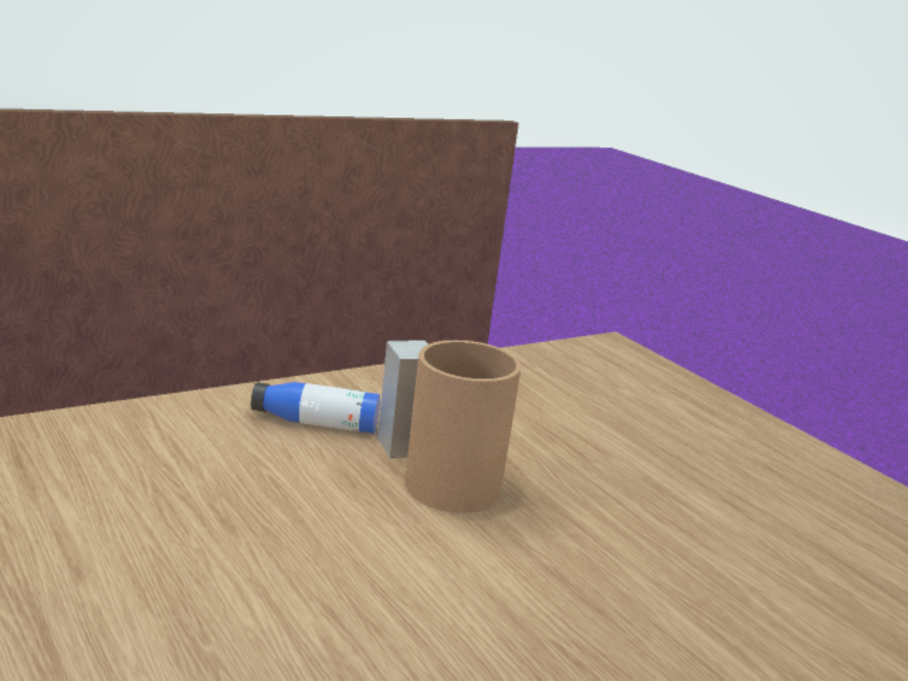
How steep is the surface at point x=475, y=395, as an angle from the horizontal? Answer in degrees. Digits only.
90
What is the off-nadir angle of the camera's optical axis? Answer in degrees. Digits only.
69
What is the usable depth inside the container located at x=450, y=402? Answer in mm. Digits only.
132
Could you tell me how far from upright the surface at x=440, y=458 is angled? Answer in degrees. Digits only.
0
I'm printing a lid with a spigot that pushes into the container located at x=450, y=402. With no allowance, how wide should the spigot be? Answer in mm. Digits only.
85
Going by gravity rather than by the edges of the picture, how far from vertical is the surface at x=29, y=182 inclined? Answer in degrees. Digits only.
0
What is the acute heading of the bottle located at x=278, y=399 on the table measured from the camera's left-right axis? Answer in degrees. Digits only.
5
